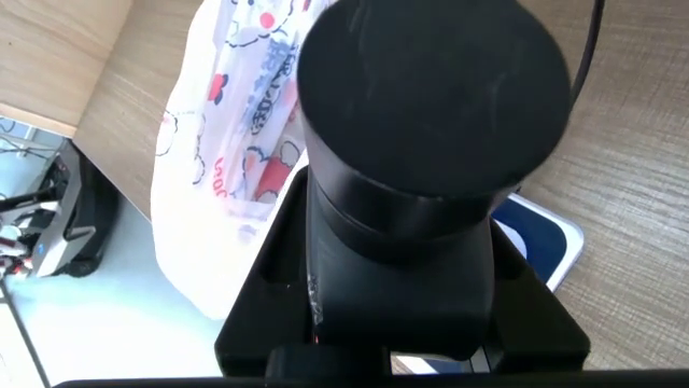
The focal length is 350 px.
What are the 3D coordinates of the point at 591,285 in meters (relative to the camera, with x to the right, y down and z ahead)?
(0.140, 0.052, 0.196)

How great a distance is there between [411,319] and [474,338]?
0.049 feet

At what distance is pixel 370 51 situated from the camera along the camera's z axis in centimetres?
4.8

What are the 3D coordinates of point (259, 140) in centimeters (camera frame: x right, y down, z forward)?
(-8.1, -5.0, 33.9)

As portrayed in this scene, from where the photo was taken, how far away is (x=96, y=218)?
167.9cm

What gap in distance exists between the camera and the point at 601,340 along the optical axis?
0.188m

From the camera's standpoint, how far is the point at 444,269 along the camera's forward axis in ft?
0.226

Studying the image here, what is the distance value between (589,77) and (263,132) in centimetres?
26.4

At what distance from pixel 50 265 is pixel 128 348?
1.796 feet

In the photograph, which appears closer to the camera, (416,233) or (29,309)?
(416,233)

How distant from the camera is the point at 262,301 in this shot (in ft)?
0.252

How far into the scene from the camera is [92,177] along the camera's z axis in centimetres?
162.6

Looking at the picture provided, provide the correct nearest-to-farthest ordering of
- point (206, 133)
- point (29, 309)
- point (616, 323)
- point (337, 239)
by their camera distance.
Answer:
point (337, 239)
point (616, 323)
point (206, 133)
point (29, 309)

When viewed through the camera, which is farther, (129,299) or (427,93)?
(129,299)

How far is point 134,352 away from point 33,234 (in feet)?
2.578

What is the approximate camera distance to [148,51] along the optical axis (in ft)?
1.689

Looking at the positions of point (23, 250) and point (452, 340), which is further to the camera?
point (23, 250)

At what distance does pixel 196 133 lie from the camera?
329mm

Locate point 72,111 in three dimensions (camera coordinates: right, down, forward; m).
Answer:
(-0.444, -0.132, 0.568)

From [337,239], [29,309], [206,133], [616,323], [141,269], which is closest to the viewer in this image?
[337,239]

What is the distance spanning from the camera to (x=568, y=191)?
0.213m

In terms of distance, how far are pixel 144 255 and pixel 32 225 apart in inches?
24.62

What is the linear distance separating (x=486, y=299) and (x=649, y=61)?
0.228m
